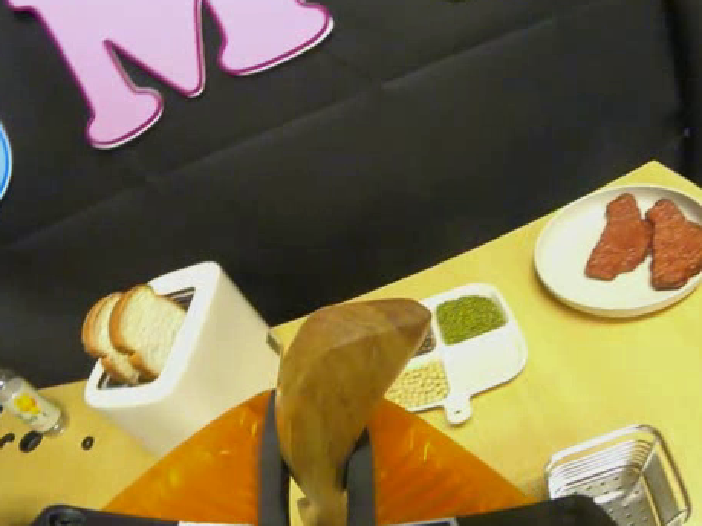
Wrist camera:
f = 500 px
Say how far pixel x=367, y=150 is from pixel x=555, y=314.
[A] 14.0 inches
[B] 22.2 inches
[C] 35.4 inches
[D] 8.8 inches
[A]
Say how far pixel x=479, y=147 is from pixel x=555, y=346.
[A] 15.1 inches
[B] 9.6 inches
[A]
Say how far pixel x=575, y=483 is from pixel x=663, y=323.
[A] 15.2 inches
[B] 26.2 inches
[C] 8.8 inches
[C]
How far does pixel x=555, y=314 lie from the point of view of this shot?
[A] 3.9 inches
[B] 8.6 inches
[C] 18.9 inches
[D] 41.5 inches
[C]
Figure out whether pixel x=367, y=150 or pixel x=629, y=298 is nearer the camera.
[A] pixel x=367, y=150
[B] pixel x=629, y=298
[B]
